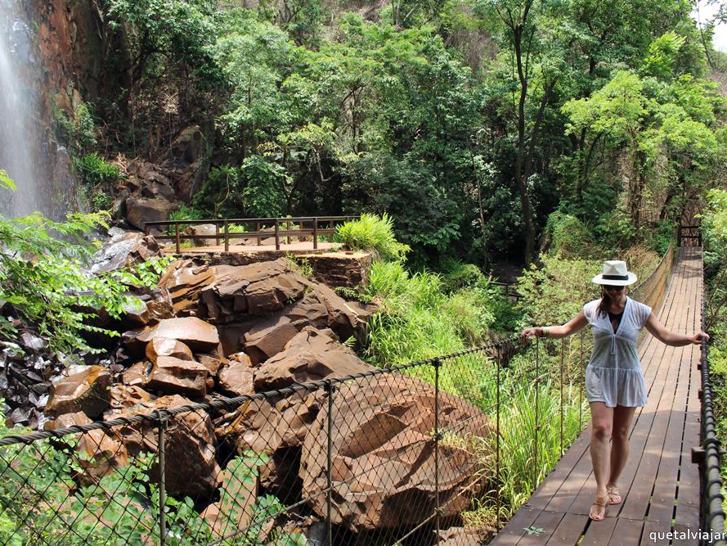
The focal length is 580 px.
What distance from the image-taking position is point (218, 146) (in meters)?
20.2

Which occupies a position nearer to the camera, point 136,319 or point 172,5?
point 136,319

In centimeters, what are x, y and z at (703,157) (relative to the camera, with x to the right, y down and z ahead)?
(1135, -385, 1948)

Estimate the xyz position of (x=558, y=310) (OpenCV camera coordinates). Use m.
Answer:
(4.39, 0.85, 13.08)

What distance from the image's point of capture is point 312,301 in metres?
12.0

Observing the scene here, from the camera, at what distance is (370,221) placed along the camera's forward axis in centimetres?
1575

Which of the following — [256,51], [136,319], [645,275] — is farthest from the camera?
[256,51]

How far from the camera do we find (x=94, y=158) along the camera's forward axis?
17.2 m

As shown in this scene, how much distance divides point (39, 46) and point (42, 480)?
591 inches

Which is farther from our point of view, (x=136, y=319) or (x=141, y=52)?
(x=141, y=52)

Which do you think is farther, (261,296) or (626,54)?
(626,54)

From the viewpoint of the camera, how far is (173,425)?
300 inches

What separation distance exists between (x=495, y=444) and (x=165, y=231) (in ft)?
43.1

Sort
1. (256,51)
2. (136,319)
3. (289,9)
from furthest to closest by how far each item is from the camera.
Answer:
(289,9)
(256,51)
(136,319)

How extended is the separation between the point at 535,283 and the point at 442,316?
16.4ft

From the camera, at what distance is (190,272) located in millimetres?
12259

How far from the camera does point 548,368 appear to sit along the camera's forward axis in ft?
38.1

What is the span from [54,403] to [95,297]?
3.69m

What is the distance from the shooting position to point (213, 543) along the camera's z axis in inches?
150

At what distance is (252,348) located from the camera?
10611 millimetres

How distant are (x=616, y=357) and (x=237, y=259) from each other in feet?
33.9

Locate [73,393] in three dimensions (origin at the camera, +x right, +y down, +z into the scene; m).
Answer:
(-4.29, 1.78, 8.48)

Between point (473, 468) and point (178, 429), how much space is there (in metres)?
3.81
